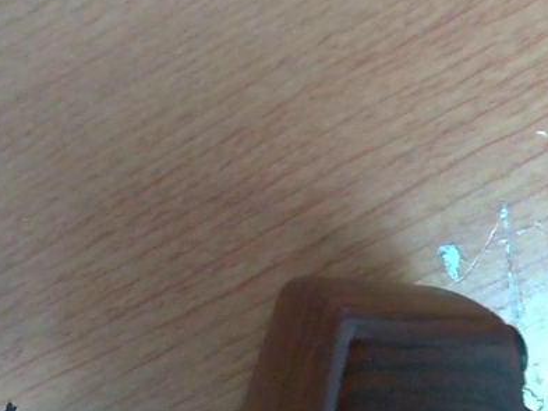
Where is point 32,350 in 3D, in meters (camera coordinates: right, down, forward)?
(-0.050, 0.030, 0.109)

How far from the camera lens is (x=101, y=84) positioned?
10.2 centimetres

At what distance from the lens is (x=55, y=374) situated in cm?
11.0

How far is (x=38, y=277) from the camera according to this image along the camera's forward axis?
10.7cm

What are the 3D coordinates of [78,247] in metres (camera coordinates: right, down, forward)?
(-0.039, 0.008, 0.106)

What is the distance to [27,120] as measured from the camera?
4.02 inches

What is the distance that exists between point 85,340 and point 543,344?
9.5 centimetres

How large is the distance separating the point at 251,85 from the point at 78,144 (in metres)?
0.035

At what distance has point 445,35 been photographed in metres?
0.105

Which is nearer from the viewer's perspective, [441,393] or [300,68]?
[441,393]

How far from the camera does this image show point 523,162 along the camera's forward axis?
109 mm

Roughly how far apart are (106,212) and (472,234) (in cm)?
7.2

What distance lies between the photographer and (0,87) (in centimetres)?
10.1

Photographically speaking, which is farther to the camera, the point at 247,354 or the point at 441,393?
the point at 247,354

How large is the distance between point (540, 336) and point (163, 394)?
0.079 m

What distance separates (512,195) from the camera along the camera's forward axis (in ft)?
0.361

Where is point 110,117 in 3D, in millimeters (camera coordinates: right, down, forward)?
(-31, -17, 103)

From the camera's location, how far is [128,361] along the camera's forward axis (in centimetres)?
11.0
